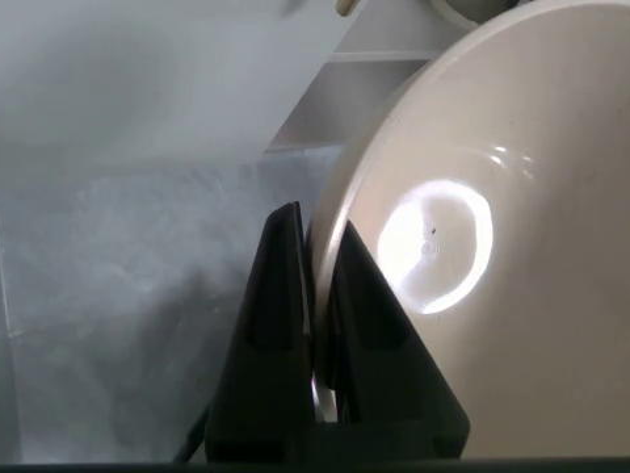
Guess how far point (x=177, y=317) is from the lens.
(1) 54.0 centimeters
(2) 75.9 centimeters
2

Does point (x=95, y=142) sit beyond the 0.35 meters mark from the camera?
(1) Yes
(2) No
1

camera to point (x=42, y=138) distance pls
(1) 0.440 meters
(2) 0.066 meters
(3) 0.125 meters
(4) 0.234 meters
1

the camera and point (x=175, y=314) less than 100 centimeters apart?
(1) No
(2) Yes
2

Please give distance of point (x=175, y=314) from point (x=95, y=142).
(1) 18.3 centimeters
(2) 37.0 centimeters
2

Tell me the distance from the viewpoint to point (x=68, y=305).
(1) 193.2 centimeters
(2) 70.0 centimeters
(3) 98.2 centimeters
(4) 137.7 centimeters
2

